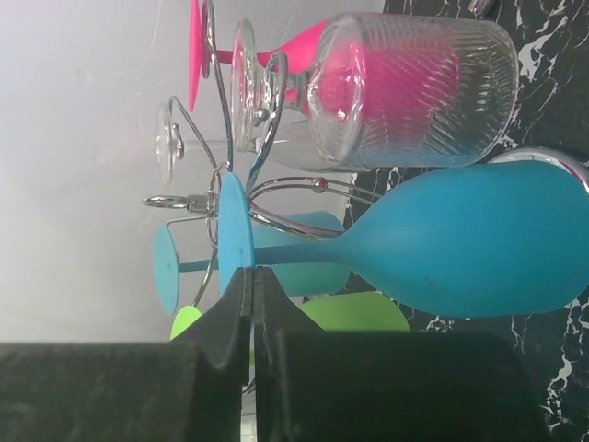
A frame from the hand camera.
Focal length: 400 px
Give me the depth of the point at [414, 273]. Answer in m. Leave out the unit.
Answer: 0.165
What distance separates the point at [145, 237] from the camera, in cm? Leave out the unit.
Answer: 62.4
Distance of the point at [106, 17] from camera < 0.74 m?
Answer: Yep.
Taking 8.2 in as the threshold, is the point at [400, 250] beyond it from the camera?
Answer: Nope.
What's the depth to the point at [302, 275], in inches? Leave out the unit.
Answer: 14.5
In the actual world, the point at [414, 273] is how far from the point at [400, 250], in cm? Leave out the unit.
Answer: 1.1
